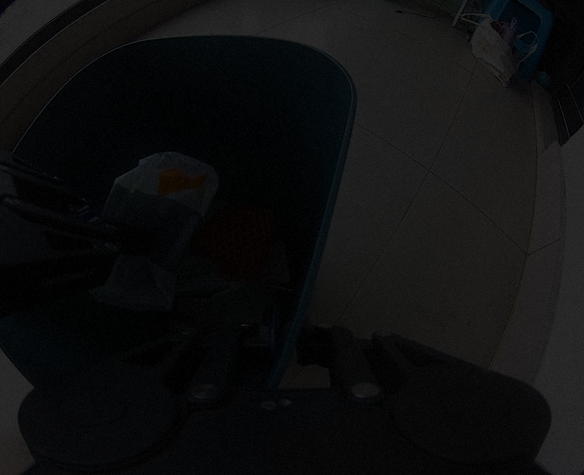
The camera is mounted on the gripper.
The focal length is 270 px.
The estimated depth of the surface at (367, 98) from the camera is 49.0 centimetres.
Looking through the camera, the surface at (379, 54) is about 55.9 centimetres away.
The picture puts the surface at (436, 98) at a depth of 50.8 centimetres.
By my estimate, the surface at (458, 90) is 53.2 centimetres from the camera.
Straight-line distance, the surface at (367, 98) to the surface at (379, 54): 22.6 centimetres.
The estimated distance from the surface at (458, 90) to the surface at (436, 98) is 12.0 centimetres.
